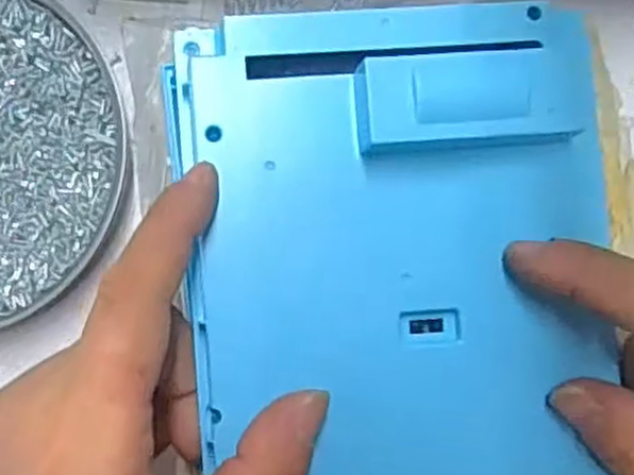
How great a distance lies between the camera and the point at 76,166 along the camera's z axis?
0.958 ft

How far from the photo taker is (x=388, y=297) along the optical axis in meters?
0.231

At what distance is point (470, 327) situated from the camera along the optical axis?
23.3 centimetres

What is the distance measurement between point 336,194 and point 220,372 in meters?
0.061

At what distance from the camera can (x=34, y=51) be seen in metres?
0.291

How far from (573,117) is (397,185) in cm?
5.2

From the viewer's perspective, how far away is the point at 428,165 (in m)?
0.231

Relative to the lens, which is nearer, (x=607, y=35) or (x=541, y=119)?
(x=541, y=119)

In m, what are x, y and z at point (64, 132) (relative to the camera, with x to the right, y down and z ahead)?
(-0.096, -0.040, 0.293)

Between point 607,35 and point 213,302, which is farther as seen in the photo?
point 607,35

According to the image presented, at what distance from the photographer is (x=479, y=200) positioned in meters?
0.233

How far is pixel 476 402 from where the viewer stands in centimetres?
23.4

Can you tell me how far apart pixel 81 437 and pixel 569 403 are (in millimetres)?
132

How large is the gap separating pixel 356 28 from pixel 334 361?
9.8cm

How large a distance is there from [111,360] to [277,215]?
6.6cm

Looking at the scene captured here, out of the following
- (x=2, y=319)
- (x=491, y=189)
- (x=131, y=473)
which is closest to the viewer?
(x=131, y=473)

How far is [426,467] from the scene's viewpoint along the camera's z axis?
9.21 inches

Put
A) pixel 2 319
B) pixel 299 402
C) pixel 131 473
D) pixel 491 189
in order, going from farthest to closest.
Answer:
pixel 2 319
pixel 491 189
pixel 299 402
pixel 131 473

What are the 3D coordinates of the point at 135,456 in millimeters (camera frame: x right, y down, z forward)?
(-45, 54, 189)

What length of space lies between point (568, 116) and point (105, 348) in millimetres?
142

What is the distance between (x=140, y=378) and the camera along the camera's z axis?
0.192 metres

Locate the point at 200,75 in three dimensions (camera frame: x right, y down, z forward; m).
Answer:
(-0.034, -0.047, 0.227)
